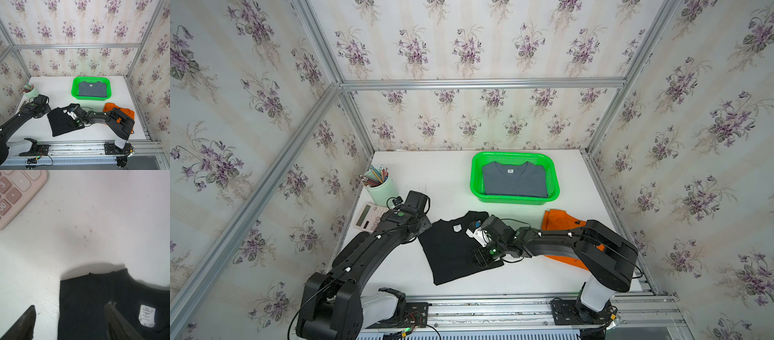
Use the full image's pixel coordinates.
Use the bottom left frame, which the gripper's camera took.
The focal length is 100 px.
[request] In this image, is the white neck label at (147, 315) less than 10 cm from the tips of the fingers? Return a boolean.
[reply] false
